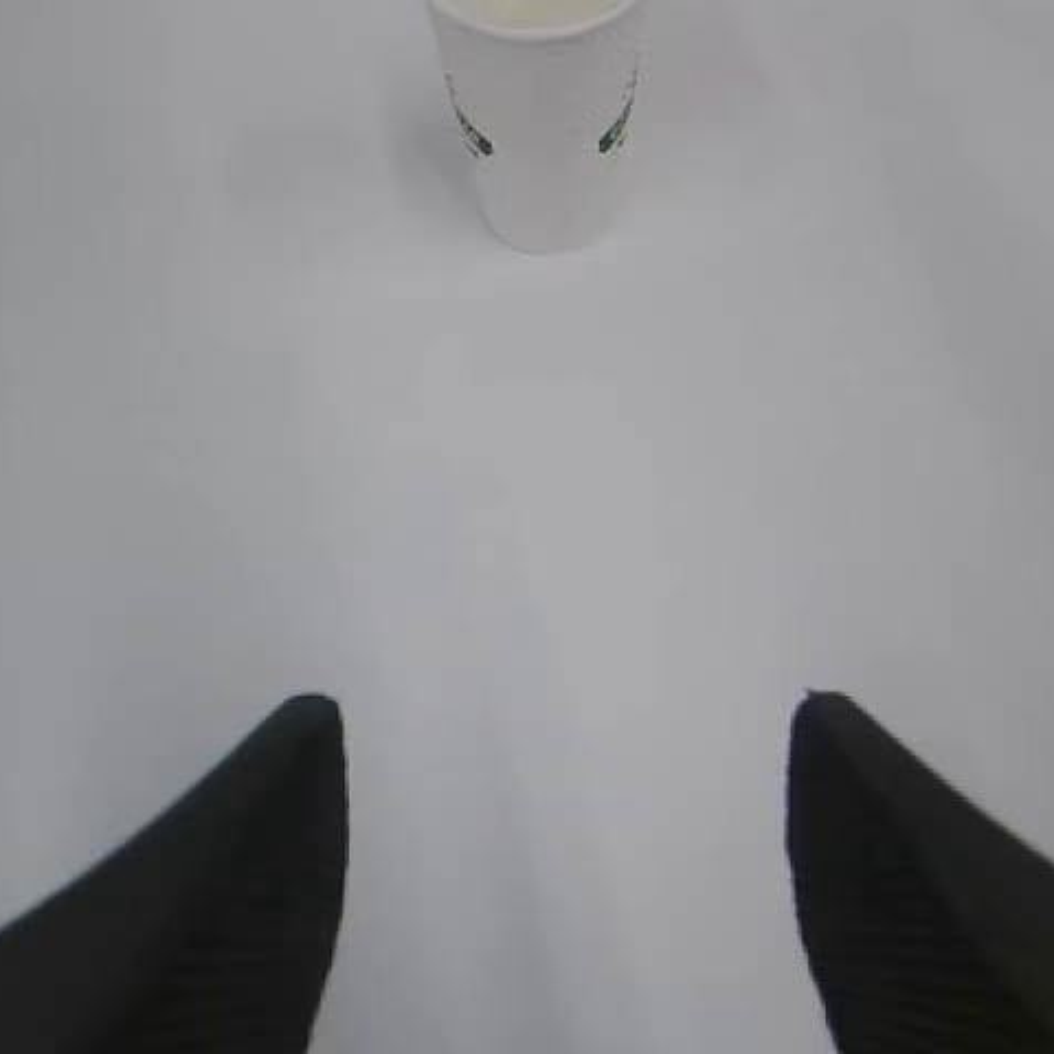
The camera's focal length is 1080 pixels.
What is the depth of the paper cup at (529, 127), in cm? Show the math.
Actual size ≈ 6.4 cm
Opposite edges: (457, 127), (629, 127)
Size in the image = 629 - 457 = 172 px
Depth = focal length × actual size / size in the image = 1080 × 6.4 / 172 = 40.2 cm
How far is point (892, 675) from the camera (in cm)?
35.1
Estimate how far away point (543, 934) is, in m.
0.32
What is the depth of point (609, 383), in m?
0.42
